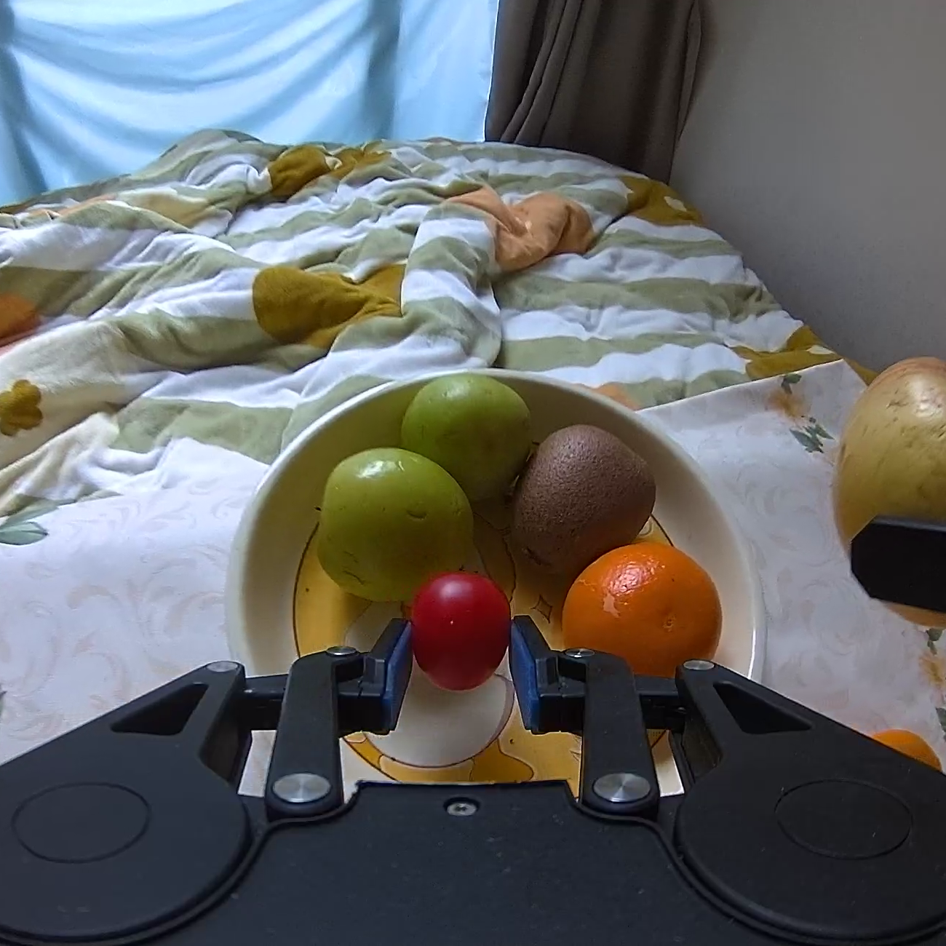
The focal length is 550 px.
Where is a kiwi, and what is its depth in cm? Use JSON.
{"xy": [580, 499], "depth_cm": 19.2}
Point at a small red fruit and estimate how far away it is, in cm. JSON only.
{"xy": [460, 629], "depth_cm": 13.5}
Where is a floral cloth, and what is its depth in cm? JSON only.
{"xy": [97, 574], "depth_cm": 19.5}
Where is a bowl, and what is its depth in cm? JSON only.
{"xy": [259, 538], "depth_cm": 18.0}
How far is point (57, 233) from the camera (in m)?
0.493
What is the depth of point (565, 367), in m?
0.549
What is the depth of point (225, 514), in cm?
22.2
